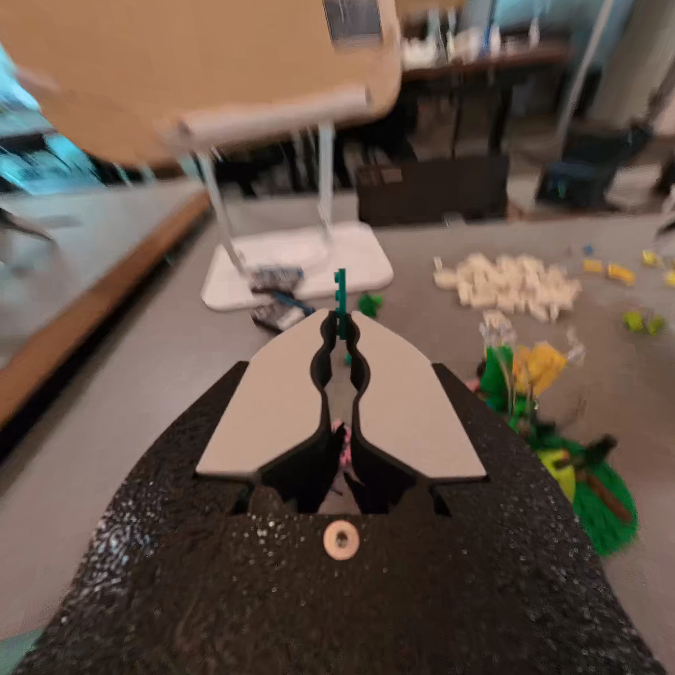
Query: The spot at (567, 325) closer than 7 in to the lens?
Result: No.
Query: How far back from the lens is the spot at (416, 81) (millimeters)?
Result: About 1330 mm.
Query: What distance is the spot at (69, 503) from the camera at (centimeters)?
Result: 19.0 cm.
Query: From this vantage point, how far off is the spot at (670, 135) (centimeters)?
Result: Estimated at 303.7 cm.
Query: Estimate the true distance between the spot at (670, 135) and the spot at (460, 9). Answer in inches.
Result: Straight line: 115.8 in.
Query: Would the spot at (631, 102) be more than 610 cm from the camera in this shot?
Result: No.
